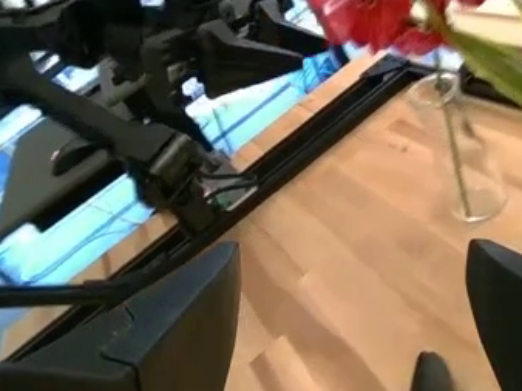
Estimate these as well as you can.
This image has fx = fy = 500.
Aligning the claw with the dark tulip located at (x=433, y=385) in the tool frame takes 7 cm to the right and 21 cm down.
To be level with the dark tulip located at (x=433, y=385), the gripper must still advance 18 cm.
